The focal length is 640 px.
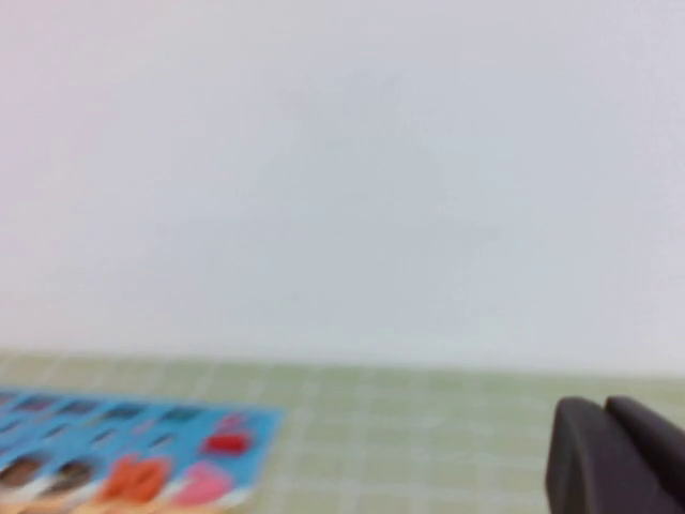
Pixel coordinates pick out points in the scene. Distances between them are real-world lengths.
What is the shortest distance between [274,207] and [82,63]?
0.164 metres

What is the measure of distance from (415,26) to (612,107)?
0.140 meters

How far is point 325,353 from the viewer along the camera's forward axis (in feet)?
1.714

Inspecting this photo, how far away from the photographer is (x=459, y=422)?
0.445 m

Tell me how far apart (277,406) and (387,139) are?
20.4cm

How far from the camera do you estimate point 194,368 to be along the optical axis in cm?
50.3

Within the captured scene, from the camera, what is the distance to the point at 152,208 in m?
0.489

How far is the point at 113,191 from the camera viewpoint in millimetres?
487

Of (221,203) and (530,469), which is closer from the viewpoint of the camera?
(530,469)

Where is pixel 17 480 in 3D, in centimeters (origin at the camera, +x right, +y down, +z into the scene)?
(-19.1, 13.1, 39.4)

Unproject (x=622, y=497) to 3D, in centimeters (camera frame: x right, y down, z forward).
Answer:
(3.5, 2.9, 8.0)

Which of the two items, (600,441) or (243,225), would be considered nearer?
(600,441)

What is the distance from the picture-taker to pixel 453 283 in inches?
19.25

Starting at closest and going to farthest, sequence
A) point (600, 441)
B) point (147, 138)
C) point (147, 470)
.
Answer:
point (600, 441)
point (147, 470)
point (147, 138)

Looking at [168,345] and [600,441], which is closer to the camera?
[600,441]

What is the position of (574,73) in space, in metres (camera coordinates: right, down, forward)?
(0.155, -0.124, 0.422)

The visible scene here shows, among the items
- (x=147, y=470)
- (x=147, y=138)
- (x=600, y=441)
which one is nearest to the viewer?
(x=600, y=441)

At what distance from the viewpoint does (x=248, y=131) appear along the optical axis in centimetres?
45.9

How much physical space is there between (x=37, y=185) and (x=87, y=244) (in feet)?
0.183

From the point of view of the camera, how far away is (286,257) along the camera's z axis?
494 millimetres

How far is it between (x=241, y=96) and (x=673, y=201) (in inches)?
12.07

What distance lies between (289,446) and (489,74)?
0.277 meters

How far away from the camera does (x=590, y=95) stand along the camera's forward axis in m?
0.426
